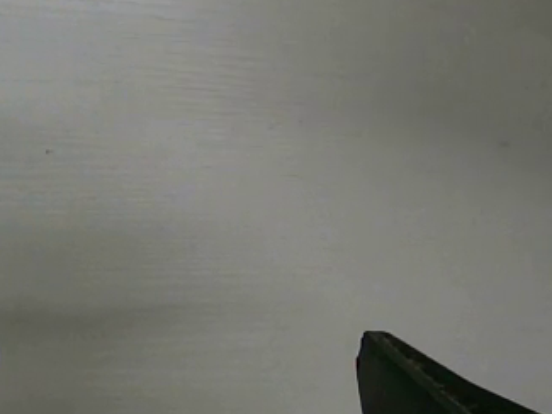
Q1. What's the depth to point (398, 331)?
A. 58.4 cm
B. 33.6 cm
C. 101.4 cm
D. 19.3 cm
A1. B.

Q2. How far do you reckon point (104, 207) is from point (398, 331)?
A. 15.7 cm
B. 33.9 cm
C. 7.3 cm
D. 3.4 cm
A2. A.

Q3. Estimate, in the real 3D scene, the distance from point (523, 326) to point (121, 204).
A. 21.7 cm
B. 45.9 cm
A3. A.

